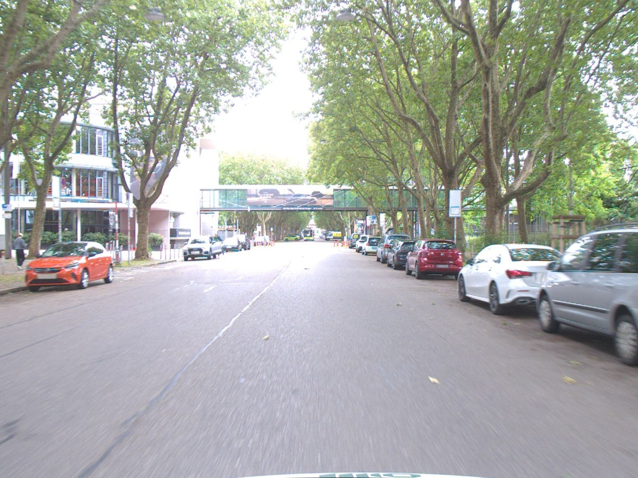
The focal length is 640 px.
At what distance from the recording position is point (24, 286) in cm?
2057

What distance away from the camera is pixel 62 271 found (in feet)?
64.2

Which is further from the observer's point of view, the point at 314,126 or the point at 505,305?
the point at 314,126

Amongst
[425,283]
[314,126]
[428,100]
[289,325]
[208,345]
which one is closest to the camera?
[208,345]

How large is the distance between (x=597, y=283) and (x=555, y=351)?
43.3 inches

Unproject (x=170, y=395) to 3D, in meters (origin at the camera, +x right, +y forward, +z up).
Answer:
(-1.45, 6.32, -1.45)

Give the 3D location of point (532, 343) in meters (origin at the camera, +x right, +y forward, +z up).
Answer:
(3.23, 9.65, -1.51)

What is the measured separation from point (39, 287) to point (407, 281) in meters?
12.2

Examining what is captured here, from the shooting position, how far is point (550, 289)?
10647mm

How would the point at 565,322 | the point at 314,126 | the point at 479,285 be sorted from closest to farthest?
the point at 565,322 < the point at 479,285 < the point at 314,126

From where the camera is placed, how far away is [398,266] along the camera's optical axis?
31117 mm

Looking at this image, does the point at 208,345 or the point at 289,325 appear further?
the point at 289,325

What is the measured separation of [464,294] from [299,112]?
28.5 meters

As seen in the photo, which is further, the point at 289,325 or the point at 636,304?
the point at 289,325

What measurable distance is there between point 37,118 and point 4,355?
40772mm

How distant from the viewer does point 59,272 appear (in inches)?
775

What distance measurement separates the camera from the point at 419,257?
24581 millimetres

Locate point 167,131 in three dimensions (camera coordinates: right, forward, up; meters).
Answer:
(-10.80, 46.14, 7.33)

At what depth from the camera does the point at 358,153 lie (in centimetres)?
5700

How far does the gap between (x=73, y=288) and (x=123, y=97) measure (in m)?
27.3

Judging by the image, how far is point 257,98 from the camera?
43437 millimetres

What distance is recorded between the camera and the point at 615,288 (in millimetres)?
8477

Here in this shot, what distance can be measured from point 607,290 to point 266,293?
10.2 meters
